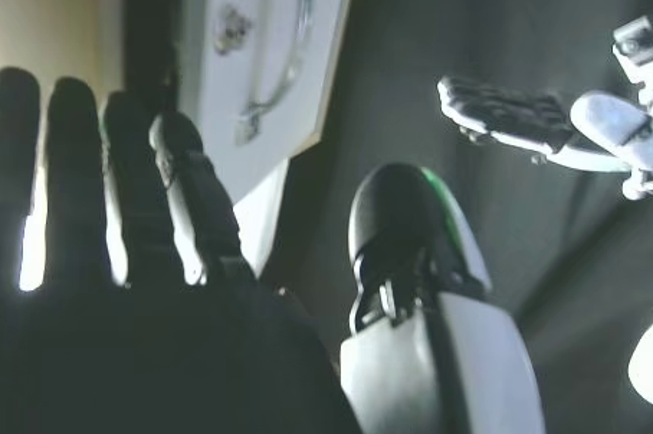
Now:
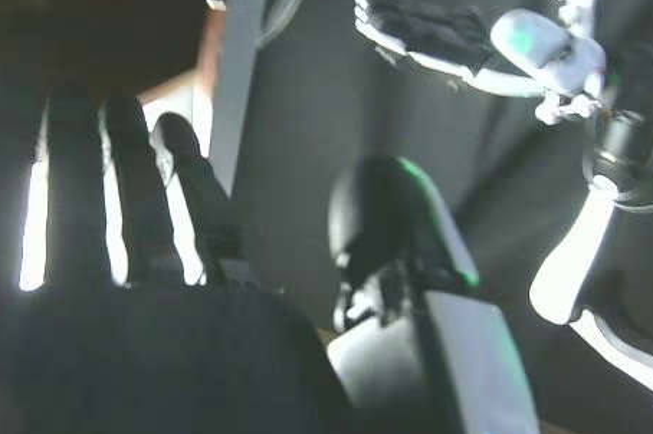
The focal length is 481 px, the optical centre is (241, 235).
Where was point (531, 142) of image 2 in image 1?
[618, 220]
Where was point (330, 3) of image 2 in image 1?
[410, 87]
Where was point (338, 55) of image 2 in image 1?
[418, 134]
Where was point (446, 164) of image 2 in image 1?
[529, 239]
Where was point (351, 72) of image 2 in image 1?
[431, 150]
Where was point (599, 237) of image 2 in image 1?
out of view
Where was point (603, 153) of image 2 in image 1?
out of view
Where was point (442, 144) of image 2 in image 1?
[524, 219]
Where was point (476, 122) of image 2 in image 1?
[560, 199]
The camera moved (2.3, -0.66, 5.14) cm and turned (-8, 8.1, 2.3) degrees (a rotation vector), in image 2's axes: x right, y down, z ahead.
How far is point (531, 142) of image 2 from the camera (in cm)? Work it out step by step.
In image 1: (618, 220)
Lens distortion: too large to triangulate
Depth by eye ≈ 84.2 cm
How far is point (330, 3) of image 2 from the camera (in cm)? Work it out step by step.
In image 1: (410, 87)
Lens distortion: small
Without the rotation = (410, 87) rotated by (8, -8.1, -2.3) degrees = (336, 11)
Shift in y = 11 - 3 = 8 px, too small to triangulate
Depth by eye ≈ 87.2 cm
